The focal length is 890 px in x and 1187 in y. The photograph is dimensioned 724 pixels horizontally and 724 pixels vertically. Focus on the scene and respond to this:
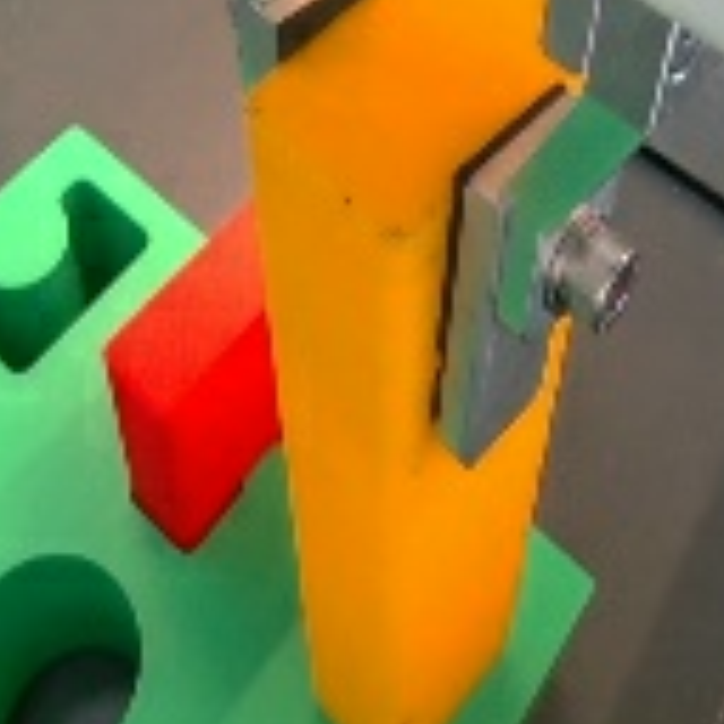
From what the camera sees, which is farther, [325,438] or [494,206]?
[325,438]

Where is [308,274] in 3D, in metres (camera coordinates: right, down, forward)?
(-0.008, -0.009, 0.133)

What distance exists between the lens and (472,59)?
132mm

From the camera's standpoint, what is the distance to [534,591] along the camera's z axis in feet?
0.859

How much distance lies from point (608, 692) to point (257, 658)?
0.424 ft

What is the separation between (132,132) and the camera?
1.365 ft

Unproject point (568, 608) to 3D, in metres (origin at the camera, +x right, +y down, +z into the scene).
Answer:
(0.061, 0.055, 0.260)

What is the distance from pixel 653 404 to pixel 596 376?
0.024 metres

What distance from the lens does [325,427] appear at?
0.152m

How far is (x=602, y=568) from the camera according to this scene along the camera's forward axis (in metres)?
0.323

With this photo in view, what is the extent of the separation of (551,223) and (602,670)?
0.736 feet

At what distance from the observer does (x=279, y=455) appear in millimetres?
278

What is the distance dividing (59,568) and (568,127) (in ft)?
0.644

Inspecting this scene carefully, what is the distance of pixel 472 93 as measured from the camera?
128 millimetres

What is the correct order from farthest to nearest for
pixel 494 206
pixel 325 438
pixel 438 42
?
pixel 325 438, pixel 438 42, pixel 494 206

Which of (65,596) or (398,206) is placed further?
(65,596)

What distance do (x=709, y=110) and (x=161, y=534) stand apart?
289 millimetres

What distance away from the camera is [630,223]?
406mm

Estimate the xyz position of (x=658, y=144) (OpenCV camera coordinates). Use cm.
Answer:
(13.6, -7.4, 41.9)

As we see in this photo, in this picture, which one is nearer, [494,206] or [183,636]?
[494,206]

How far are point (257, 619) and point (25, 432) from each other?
0.291 feet

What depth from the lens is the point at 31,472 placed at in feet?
0.885

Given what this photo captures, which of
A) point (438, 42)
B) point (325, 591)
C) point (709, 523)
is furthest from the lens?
point (709, 523)
